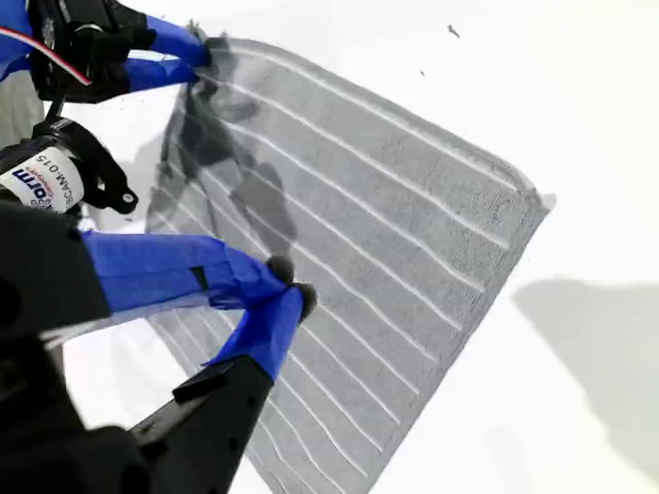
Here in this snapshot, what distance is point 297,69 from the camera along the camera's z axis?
289 millimetres

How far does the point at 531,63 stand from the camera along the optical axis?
21.2 cm

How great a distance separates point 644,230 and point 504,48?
102 mm

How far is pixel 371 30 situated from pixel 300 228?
0.12 m

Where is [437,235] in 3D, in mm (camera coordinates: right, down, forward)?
(53, -6, 235)

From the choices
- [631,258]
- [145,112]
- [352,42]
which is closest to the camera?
[631,258]

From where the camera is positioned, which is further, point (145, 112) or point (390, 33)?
point (145, 112)

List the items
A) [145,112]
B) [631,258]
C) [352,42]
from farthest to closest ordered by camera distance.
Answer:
[145,112] → [352,42] → [631,258]

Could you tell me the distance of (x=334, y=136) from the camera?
27.5 centimetres

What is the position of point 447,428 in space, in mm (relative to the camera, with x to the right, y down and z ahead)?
(55, 87, 224)

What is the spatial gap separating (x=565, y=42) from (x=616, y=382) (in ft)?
0.48

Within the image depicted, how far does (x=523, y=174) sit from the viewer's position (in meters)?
0.21

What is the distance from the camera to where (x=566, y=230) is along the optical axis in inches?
7.87

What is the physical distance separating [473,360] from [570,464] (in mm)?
56

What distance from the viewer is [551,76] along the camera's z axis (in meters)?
0.21

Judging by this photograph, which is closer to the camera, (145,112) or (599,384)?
(599,384)

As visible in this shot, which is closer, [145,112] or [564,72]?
[564,72]

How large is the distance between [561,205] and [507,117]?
0.160ft

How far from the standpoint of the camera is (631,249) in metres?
0.19

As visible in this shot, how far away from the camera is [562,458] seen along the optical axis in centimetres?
19.2

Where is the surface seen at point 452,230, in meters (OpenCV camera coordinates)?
(0.059, -0.008, 0.229)

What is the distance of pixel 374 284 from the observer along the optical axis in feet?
0.84
